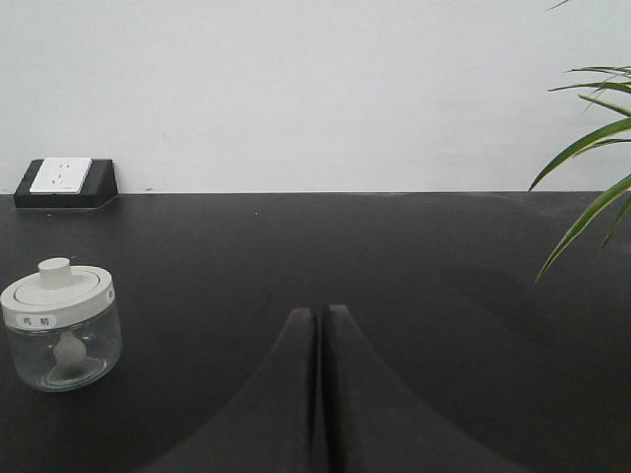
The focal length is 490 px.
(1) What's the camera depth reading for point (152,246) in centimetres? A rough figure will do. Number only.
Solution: 69
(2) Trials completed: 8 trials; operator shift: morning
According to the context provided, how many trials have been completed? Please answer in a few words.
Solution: 8 trials
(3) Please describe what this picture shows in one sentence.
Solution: The picture shows a dark tabletop against a pale wall, with a clear, white-lidded container and a black and white box-like object on the left, long green leaves on the right, and a dark, blurred gripper part in the foreground.
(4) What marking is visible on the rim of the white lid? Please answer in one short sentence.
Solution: The rim of the lid bears small dark printed characters.
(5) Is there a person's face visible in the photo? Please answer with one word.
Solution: No
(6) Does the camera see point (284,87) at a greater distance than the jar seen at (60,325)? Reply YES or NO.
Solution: YES
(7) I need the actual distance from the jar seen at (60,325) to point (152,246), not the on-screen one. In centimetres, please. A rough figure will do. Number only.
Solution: 32
